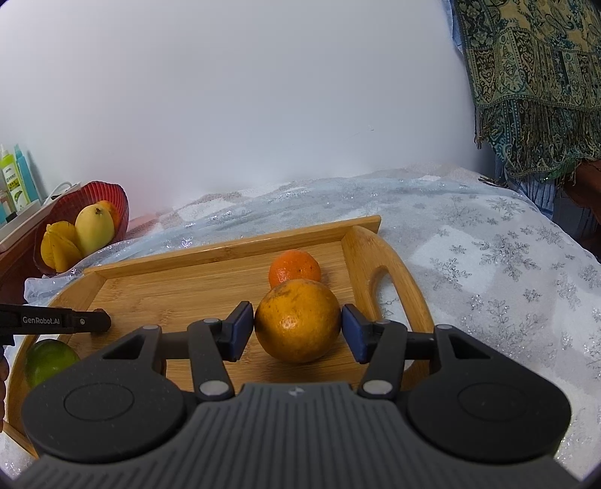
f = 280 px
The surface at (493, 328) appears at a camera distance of 15.9 centimeters.
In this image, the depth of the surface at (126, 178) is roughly 55.9 centimeters.
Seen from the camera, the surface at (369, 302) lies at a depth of 18.9 centimeters.
